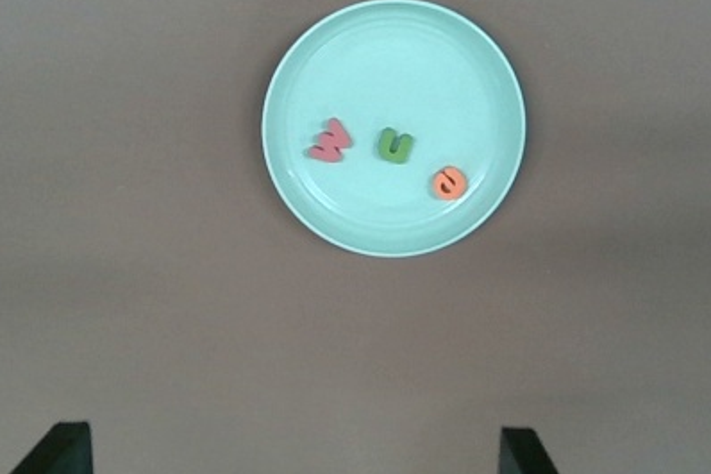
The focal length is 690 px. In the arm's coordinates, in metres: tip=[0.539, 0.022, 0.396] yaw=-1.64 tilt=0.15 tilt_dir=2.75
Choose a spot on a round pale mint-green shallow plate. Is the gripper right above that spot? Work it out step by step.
Round pale mint-green shallow plate: pixel (408, 67)
Where the gripper would land: (351, 138)
Offset right in the image ≈ 0.043 m
Offset up in the image ≈ 0.056 m
Image right, in the arm's axes = (cos(yaw), sin(yaw)) = (cos(-1.64), sin(-1.64)) = (-0.069, -0.998)
Image up, in the arm's axes = (-sin(yaw), cos(yaw)) = (0.998, -0.069)
Move = offset right * image right + offset up * image up = 0.043 * (-0.069, -0.998) + 0.056 * (0.998, -0.069) = (0.053, -0.047) m
Target = tip + move = (0.539, 0.022) + (0.053, -0.047) = (0.592, -0.025) m
Distance to move = sqrt(0.053^2 + (-0.047)^2) = 0.071 m
Lined up (within 0.02 m)? 0.071 >= 0.02, so no
